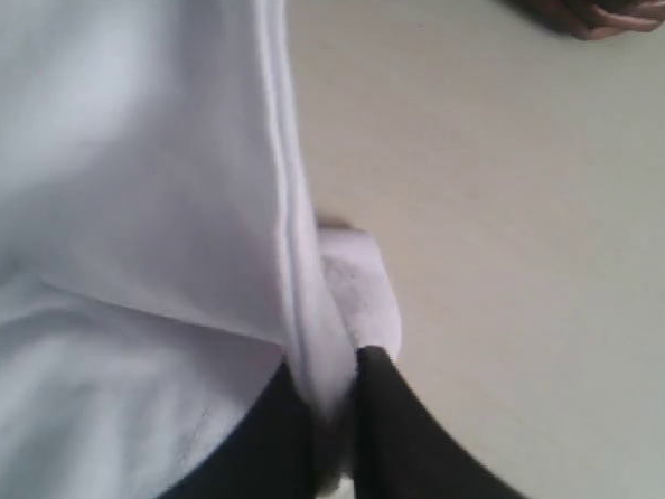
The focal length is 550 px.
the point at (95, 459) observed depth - 6 inches
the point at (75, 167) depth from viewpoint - 6 inches
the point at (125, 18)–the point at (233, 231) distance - 3 inches
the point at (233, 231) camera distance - 6 inches
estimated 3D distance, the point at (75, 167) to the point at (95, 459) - 3 inches
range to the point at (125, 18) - 7 inches
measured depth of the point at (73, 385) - 6 inches
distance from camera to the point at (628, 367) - 7 inches
